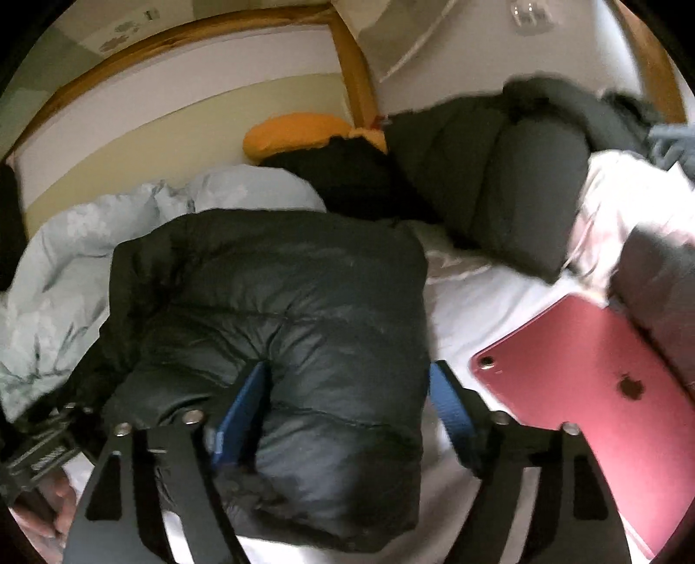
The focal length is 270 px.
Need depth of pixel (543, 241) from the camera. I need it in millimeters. 230mm
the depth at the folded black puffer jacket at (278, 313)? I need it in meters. 0.120m
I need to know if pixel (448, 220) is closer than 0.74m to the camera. yes
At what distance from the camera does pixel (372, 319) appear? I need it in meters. 0.119m
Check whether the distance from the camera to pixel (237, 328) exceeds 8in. no
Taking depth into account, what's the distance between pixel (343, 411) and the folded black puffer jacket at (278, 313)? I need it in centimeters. 5.5cm
